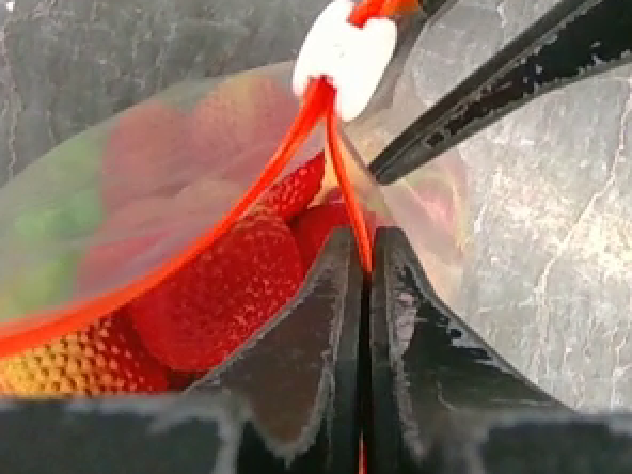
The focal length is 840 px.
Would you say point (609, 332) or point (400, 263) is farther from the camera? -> Point (609, 332), by depth.
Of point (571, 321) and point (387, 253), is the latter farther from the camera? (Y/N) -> N
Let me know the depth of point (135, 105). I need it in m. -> It's about 0.343 meters away.
